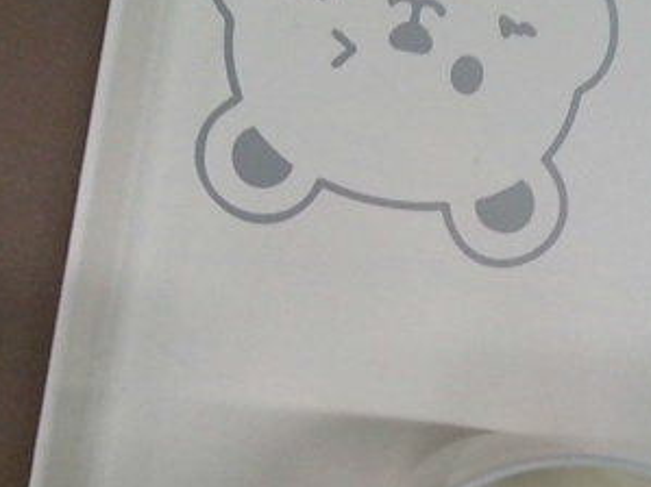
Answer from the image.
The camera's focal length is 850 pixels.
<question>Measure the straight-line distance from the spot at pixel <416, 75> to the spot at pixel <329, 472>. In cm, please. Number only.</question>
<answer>10</answer>
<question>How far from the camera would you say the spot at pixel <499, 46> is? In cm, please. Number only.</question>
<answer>22</answer>
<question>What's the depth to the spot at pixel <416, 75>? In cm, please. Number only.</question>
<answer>22</answer>
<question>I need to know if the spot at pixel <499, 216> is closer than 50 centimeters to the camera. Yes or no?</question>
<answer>Yes.</answer>
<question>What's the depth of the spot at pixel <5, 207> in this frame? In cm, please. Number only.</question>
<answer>22</answer>
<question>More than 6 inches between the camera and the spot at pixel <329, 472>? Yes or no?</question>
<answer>Yes.</answer>
